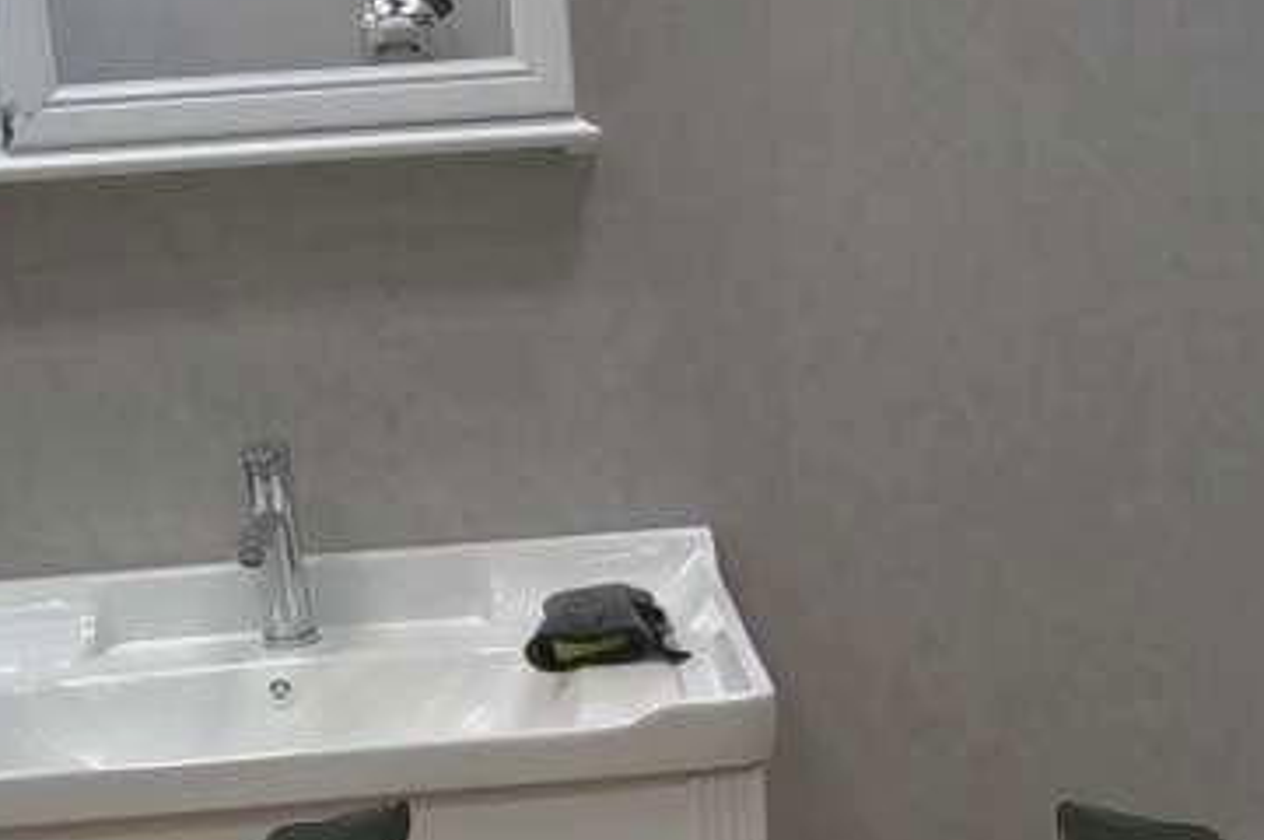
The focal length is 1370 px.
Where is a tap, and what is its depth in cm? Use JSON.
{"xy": [271, 547], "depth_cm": 123.7}
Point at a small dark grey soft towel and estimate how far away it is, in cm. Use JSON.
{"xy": [596, 624], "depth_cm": 113.2}
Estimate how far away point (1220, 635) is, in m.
1.398
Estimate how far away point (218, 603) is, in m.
1.297
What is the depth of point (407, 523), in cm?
132.4
